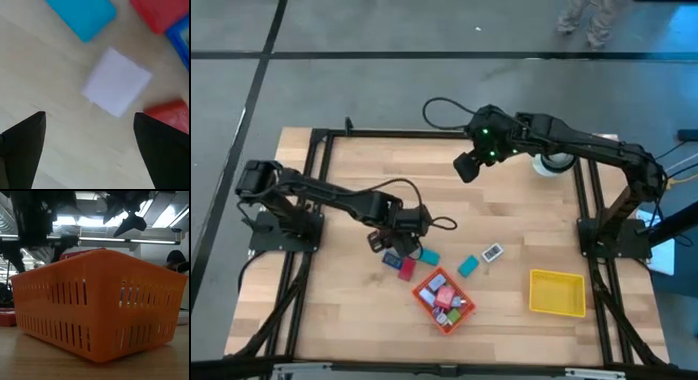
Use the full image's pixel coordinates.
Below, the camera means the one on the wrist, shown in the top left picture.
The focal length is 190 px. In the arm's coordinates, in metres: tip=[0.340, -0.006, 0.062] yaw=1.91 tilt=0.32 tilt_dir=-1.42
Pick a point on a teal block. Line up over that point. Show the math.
Teal block: pixel (77, 4)
Where the gripper would land: (102, 94)
Gap right in the picture ≈ -0.024 m
Gap up in the picture ≈ 0.070 m
Picture right, in the arm's axes = (cos(yaw), sin(yaw)) = (cos(1.91), sin(1.91)) = (-0.333, 0.943)
Picture up, in the arm's axes = (-sin(yaw), cos(yaw)) = (-0.943, -0.333)
Move = gap right × picture right + gap up × picture up = -0.024 × (-0.333, 0.943) + 0.070 × (-0.943, -0.333) = (-0.058, -0.046) m
Goal = tip + move = (0.340, -0.006) + (-0.058, -0.046) = (0.282, -0.052) m
Distance to move = √((-0.058)² + (-0.046)²) = 0.074 m
Lined up before the move (within 0.02 m)? 0.074 ≥ 0.02, so no
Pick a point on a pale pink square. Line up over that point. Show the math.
Pale pink square: pixel (117, 89)
Where the gripper would land: (102, 94)
Gap right in the picture ≈ 0.011 m
Gap up in the picture ≈ 0.005 m
Picture right, in the arm's axes = (cos(yaw), sin(yaw)) = (cos(1.91), sin(1.91)) = (-0.333, 0.943)
Picture up, in the arm's axes = (-sin(yaw), cos(yaw)) = (-0.943, -0.333)
Move = gap right × picture right + gap up × picture up = 0.011 × (-0.333, 0.943) + 0.005 × (-0.943, -0.333) = (-0.008, 0.009) m
Goal = tip + move = (0.340, -0.006) + (-0.008, 0.009) = (0.332, 0.003) m
Distance to move = √((-0.008)² + 0.009²) = 0.012 m
Lined up before the move (within 0.02 m)? 0.012 < 0.02, so yes
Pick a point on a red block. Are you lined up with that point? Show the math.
Red block: pixel (173, 116)
Where the gripper would land: (102, 94)
Gap right in the picture ≈ 0.058 m
Gap up in the picture ≈ -0.017 m
Picture right, in the arm's axes = (cos(yaw), sin(yaw)) = (cos(1.91), sin(1.91)) = (-0.333, 0.943)
Picture up, in the arm's axes = (-sin(yaw), cos(yaw)) = (-0.943, -0.333)
Move = gap right × picture right + gap up × picture up = 0.058 × (-0.333, 0.943) + (-0.017) × (-0.943, -0.333) = (-0.003, 0.060) m
Goal = tip + move = (0.340, -0.006) + (-0.003, 0.060) = (0.337, 0.054) m
Distance to move = √((-0.003)² + 0.060²) = 0.060 m
Lined up (within 0.02 m)? 0.060 ≥ 0.02, so no
